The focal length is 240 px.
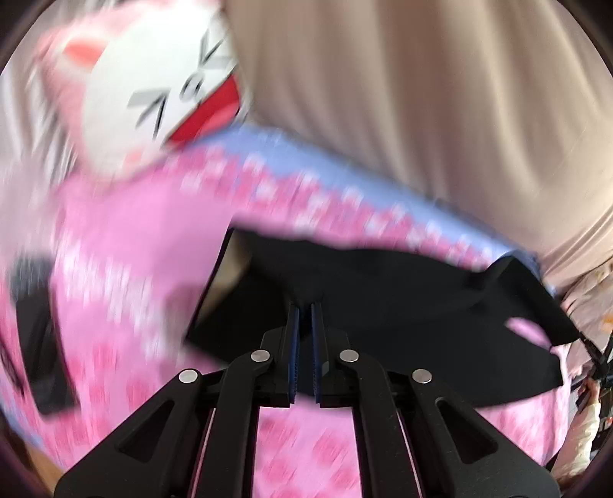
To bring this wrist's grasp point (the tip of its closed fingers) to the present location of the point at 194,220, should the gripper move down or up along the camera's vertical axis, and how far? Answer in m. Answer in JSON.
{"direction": "up", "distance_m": 0.073}

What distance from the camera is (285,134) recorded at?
19.04 inches

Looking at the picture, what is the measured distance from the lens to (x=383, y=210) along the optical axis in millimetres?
428

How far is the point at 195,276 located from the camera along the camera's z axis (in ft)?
0.818

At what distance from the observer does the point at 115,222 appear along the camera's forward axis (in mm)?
254

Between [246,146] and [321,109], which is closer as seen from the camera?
[321,109]

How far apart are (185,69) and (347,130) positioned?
0.324 metres

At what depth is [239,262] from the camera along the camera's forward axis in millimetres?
248

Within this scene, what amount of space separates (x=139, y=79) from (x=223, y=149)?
22.9 cm

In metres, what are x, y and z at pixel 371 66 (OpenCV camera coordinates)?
(0.108, -0.299, 0.289)

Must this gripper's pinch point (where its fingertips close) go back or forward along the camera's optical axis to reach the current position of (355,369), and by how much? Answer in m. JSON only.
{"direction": "back", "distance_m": 0.060}

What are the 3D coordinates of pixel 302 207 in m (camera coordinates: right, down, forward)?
(-0.005, -0.065, 0.371)

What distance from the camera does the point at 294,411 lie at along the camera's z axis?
18.9 centimetres

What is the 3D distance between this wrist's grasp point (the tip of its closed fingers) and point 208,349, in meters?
0.128

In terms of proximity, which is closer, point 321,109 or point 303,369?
point 303,369

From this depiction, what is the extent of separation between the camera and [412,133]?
0.365 metres

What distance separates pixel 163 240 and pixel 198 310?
11.3cm

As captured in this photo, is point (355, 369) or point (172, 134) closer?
point (355, 369)

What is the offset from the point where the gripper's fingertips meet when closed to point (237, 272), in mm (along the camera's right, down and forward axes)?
(-72, -9, 111)

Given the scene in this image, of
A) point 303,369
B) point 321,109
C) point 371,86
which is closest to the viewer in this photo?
point 303,369

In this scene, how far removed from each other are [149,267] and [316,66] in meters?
0.405

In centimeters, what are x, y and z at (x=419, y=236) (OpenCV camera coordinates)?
(21.6, -2.3, 41.1)

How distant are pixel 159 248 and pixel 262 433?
242 millimetres

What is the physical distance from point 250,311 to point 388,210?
33.3 cm

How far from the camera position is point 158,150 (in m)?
0.324

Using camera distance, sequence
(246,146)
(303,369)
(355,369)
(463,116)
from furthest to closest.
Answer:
(246,146), (463,116), (303,369), (355,369)

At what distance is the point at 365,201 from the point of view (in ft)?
1.410
